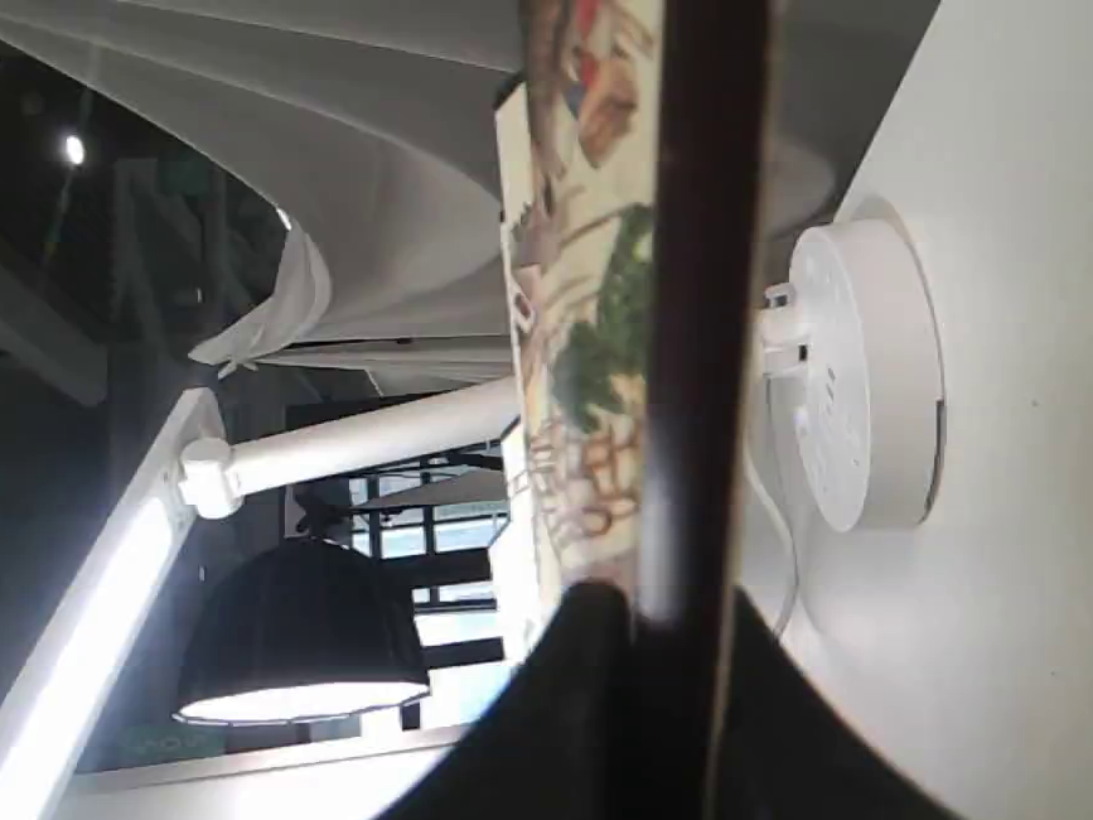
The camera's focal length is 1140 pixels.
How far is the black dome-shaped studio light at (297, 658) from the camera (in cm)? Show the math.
Real size: about 52.4 cm
Endpoints: (282, 546), (306, 721)
Apparent size = sqrt((306 - 282)^2 + (721 - 546)^2) = 177 px
Distance from the camera = focal length * real size / apparent size = 1140 * 52.4 / 177 = 337.5 cm
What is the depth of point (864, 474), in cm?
48.2
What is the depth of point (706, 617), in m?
0.095
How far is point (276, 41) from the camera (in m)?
1.620
